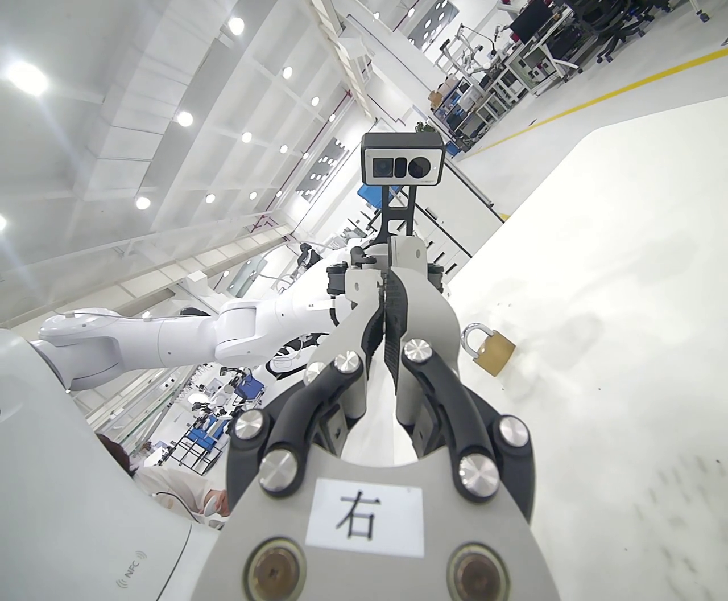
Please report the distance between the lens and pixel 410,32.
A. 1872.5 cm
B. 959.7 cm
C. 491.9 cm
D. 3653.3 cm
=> C
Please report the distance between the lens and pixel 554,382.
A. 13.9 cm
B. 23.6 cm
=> B
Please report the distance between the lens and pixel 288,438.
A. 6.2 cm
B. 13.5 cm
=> A
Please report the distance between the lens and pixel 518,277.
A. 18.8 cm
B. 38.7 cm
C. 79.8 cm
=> B
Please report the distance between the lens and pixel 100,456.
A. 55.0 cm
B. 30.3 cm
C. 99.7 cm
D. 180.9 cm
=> B
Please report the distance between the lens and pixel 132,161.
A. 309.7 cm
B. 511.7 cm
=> A
